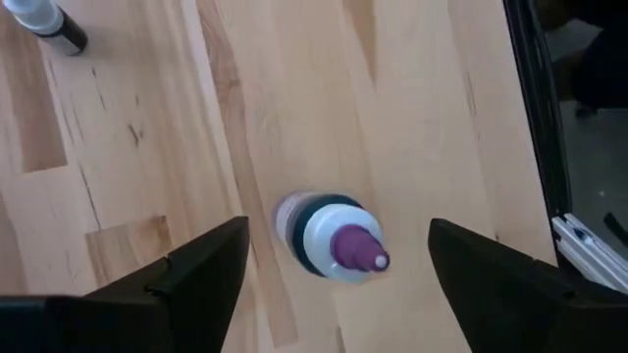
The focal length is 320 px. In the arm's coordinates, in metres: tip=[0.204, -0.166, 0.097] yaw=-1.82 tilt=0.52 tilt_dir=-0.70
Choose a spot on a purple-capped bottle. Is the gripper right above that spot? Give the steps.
Purple-capped bottle: pixel (328, 230)
Where the gripper would land: (345, 234)
Gap right in the image ≈ -0.006 m
Gap up in the image ≈ 0.002 m
Image right, in the arm's axes = (cos(yaw), sin(yaw)) = (cos(-1.82), sin(-1.82)) = (-0.247, -0.969)
Image up, in the arm's axes = (-sin(yaw), cos(yaw)) = (0.969, -0.247)
Move = gap right · image right + gap up · image up = -0.006 · (-0.247, -0.969) + 0.002 · (0.969, -0.247) = (0.003, 0.005) m
New position = tip + move = (0.204, -0.166) + (0.003, 0.005) = (0.207, -0.161) m
Distance to move = √(0.003² + 0.005²) = 0.006 m
Lined up (within 0.02 m)? 0.006 < 0.02, so yes
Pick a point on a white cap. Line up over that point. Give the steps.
White cap: pixel (33, 19)
Where the gripper would land: (345, 234)
Gap right in the image ≈ -0.130 m
Gap up in the image ≈ 0.098 m
Image right, in the arm's axes = (cos(yaw), sin(yaw)) = (cos(-1.82), sin(-1.82)) = (-0.247, -0.969)
Image up, in the arm's axes = (-sin(yaw), cos(yaw)) = (0.969, -0.247)
Move = gap right · image right + gap up · image up = -0.130 · (-0.247, -0.969) + 0.098 · (0.969, -0.247) = (0.127, 0.102) m
New position = tip + move = (0.204, -0.166) + (0.127, 0.102) = (0.331, -0.064) m
Distance to move = √(0.127² + 0.102²) = 0.163 m
Lined up to begin with (within 0.02 m)? 0.163 ≥ 0.02, so no
